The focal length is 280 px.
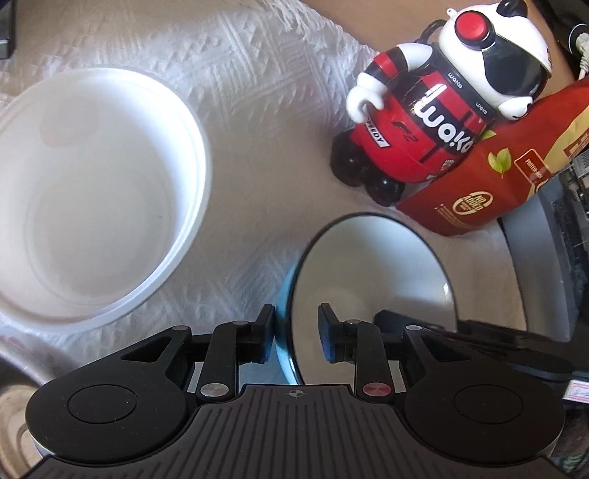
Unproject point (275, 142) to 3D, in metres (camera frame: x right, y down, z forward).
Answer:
(-0.017, -0.088, 0.229)

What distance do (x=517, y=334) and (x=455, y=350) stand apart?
0.476 feet

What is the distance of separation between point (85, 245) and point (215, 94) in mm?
148

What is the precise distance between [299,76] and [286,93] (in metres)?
0.025

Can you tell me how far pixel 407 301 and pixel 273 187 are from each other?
139 millimetres

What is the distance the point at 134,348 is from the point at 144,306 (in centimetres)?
9.4

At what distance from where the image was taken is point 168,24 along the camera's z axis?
157 millimetres

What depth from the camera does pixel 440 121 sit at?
0.169 metres

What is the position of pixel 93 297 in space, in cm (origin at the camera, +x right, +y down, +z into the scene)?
(-13.0, 3.5, 14.1)

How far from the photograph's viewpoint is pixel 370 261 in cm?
18.4

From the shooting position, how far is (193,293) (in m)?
0.172

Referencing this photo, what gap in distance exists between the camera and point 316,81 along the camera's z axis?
23.6cm

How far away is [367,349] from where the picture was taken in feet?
0.267

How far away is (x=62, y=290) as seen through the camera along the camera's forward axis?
131 mm

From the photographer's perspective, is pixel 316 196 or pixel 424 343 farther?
pixel 316 196

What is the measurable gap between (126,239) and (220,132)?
109 millimetres

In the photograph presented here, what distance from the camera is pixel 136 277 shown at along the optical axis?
0.519 ft

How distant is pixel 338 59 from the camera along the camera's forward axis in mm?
238

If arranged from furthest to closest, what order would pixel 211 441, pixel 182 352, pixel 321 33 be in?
pixel 321 33 > pixel 182 352 > pixel 211 441

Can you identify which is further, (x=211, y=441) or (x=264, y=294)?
(x=264, y=294)

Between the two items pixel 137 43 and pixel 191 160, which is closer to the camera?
pixel 191 160

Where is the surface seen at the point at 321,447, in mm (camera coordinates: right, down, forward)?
(5, 40, 43)

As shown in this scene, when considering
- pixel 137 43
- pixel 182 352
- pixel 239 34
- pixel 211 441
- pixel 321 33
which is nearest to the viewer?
pixel 211 441
